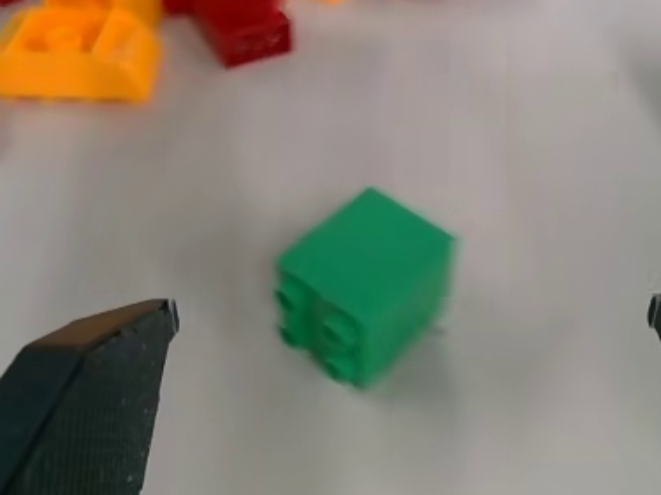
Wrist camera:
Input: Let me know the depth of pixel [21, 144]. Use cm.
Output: 24.8
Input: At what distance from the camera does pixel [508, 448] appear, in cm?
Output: 17.1
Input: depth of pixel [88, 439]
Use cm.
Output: 7.4
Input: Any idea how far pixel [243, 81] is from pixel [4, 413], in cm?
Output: 22.2
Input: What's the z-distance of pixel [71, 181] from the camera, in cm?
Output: 23.6
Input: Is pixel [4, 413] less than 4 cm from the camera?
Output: Nope
